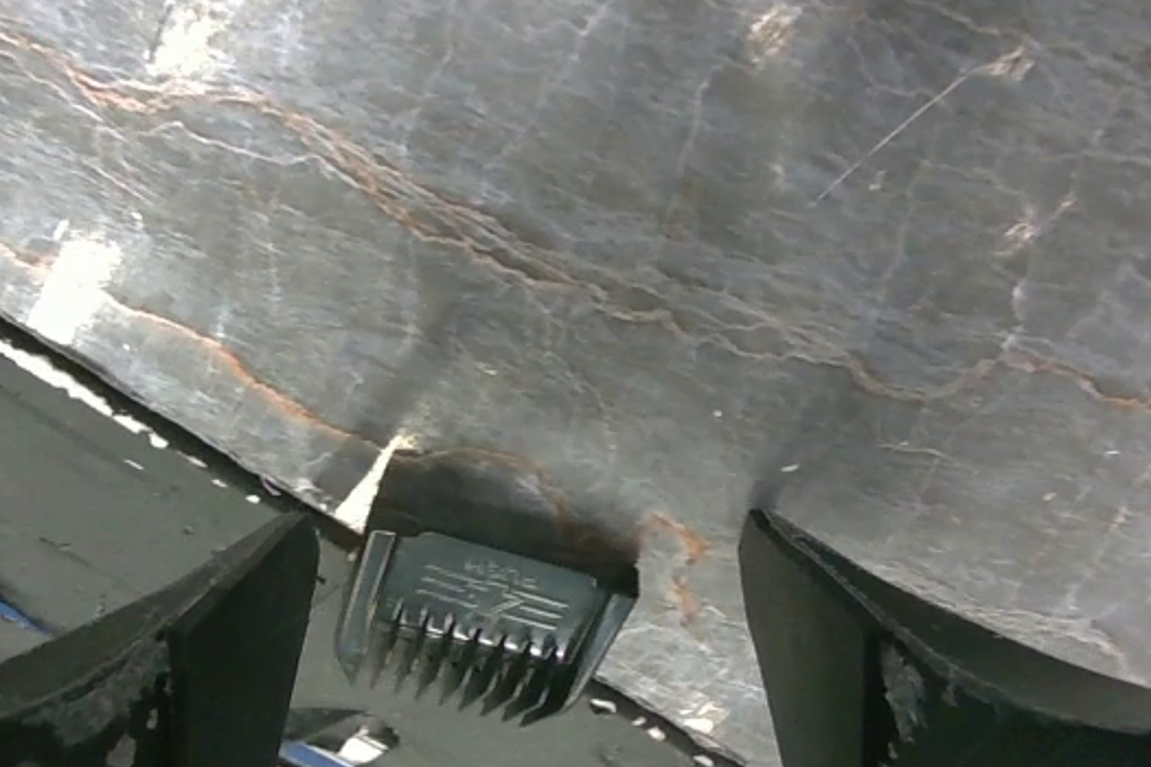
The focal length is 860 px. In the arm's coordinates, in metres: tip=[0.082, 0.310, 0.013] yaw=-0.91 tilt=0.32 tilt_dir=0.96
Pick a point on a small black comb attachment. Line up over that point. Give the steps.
Small black comb attachment: at (483, 623)
Spot straight below the gripper: (528, 531)
Error right in the image ≈ -0.007 m
Error up in the image ≈ -0.012 m
Image right, in the arm's axes = (cos(yaw), sin(yaw)) = (cos(-0.91), sin(-0.91)) = (0.614, -0.790)
Image up, in the arm's axes = (-sin(yaw), cos(yaw)) = (0.790, 0.614)
Move = error right × image right + error up × image up = -0.007 × (0.614, -0.790) + (-0.012) × (0.790, 0.614) = (-0.014, -0.002) m
Goal = tip + move = (0.082, 0.310) + (-0.014, -0.002) = (0.068, 0.308) m
Length of the move = √((-0.014)² + (-0.002)²) = 0.014 m
Already lined up (within 0.02 m)? 0.014 < 0.02, so yes
